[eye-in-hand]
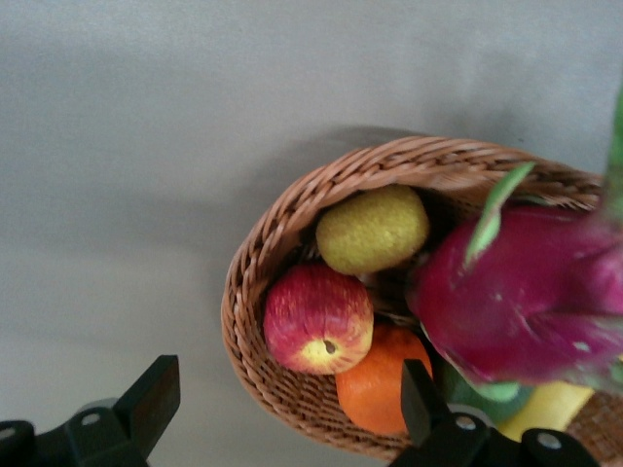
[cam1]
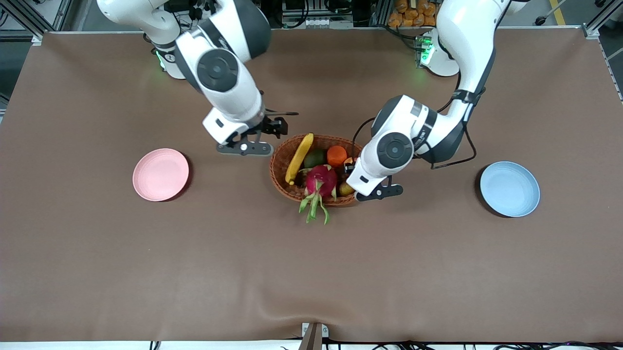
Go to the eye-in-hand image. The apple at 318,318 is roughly 0.067 metres across.
